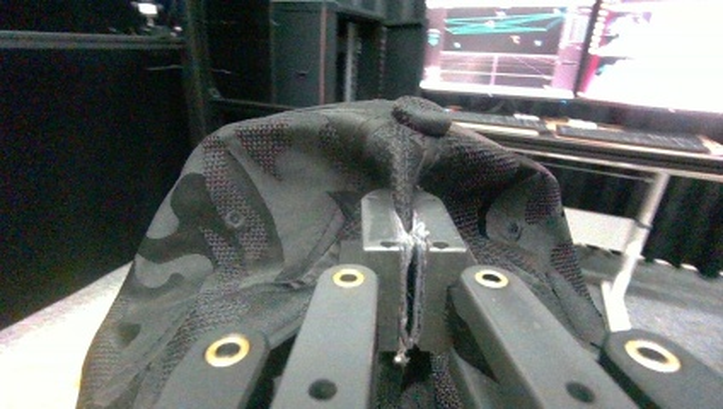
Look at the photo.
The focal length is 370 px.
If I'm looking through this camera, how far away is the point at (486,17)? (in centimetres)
144 centimetres.

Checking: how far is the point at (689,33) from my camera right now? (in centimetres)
120 centimetres.

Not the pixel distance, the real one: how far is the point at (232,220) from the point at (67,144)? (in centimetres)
136 centimetres.

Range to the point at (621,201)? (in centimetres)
167 centimetres.

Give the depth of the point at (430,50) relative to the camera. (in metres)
1.56 metres.

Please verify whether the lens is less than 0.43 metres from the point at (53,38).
No.

